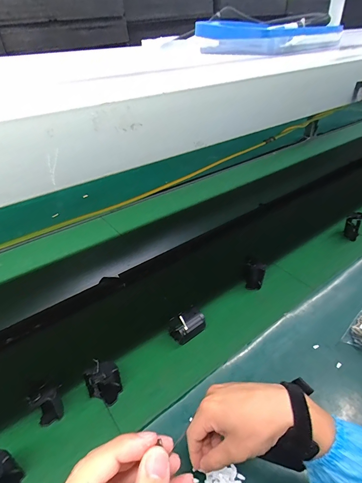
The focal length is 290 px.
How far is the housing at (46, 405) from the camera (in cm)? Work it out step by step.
Edge pixels: (41, 383), (59, 420)
Actual size ≈ 6.4 cm
Size in pixels = √((59 − 41)² + (420 − 383)²) = 41 px
Distance = focal length × actual size ÷ size in pixels = 290 × 6.4 ÷ 41 = 45.3 cm
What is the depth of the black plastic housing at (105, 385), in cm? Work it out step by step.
Edge pixels: (107, 361), (107, 406)
Actual size ≈ 7.7 cm
Size in pixels = 406 − 361 = 45 px
Distance = focal length × actual size ÷ size in pixels = 290 × 7.7 ÷ 45 = 49.6 cm
